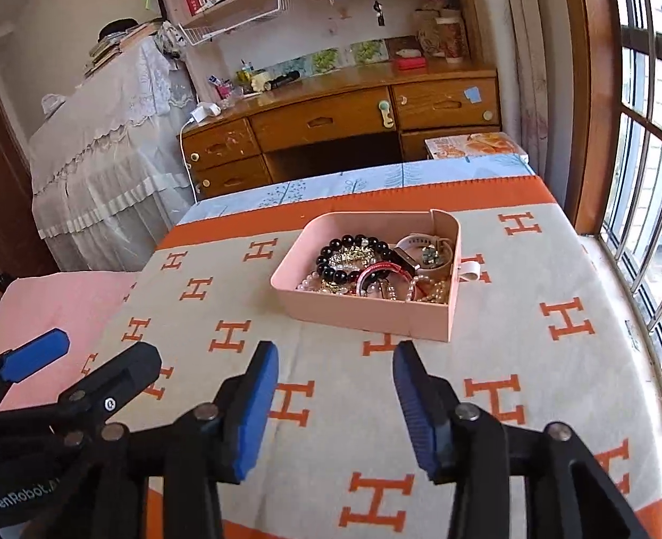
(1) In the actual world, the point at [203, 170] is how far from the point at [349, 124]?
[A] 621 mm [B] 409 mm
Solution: A
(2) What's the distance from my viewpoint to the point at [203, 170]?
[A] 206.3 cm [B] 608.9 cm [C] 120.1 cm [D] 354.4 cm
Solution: C
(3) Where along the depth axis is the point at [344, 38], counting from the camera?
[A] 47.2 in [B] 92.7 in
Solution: A
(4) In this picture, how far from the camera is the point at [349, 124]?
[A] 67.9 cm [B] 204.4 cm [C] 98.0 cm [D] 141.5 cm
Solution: C
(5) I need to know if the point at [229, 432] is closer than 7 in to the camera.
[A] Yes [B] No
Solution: A
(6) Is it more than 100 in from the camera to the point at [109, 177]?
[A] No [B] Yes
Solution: A
